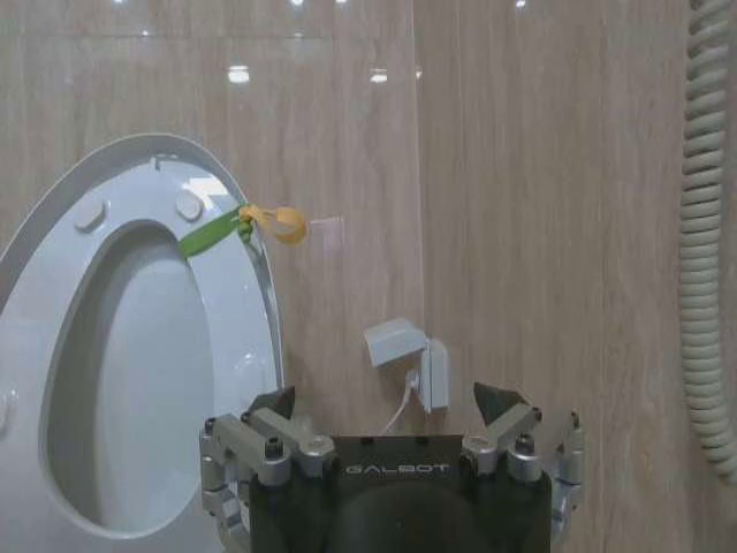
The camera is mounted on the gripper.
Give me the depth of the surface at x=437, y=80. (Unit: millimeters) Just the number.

757

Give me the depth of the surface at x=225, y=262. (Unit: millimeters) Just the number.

521

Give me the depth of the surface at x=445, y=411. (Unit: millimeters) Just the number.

784

